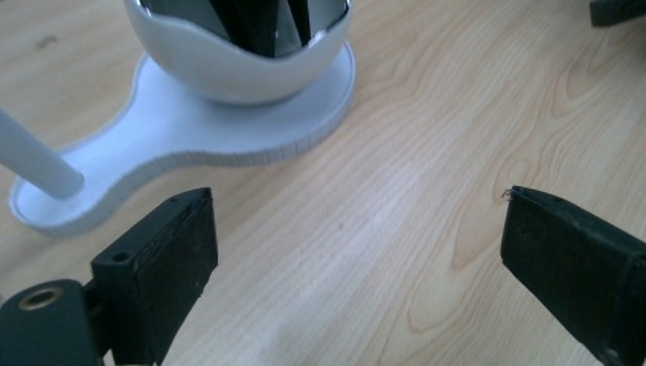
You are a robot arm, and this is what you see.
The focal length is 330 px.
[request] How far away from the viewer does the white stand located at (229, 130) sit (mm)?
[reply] 222 mm
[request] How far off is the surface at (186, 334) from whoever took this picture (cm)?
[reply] 16.8 cm
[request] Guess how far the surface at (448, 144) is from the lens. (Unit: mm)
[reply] 234 mm
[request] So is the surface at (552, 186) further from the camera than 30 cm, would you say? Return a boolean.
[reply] false
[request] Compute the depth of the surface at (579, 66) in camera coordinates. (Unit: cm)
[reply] 27.9 cm
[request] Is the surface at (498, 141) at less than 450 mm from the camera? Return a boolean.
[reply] true
